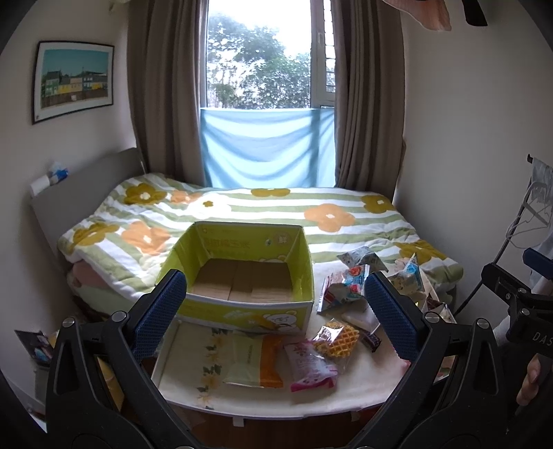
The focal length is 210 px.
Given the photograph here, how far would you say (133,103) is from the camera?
1.223 meters

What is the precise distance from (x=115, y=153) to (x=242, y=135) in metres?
1.009

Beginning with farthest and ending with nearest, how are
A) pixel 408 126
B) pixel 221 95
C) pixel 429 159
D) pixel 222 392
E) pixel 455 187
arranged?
pixel 221 95 > pixel 408 126 > pixel 429 159 > pixel 455 187 > pixel 222 392

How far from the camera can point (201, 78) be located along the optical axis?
1355mm

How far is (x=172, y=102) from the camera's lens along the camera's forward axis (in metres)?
1.357

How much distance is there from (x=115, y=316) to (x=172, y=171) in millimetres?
1823

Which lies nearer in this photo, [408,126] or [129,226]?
[129,226]

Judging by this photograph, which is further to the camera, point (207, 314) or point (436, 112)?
point (436, 112)

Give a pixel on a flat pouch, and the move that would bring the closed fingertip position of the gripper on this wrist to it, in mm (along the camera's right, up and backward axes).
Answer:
(255, 362), offset (-35, -221, -170)

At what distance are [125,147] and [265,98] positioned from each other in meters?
1.184

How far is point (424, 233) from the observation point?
109.3 centimetres

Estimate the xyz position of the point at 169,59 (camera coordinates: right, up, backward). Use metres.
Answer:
(-0.812, 1.181, -1.157)

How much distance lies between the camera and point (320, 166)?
1.708m

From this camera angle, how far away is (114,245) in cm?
71.8

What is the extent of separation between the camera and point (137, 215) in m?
1.022

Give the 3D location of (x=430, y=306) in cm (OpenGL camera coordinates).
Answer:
(33.0, -19.8, -33.5)

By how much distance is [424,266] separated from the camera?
2.289 ft

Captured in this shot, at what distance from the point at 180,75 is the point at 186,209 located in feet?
3.269
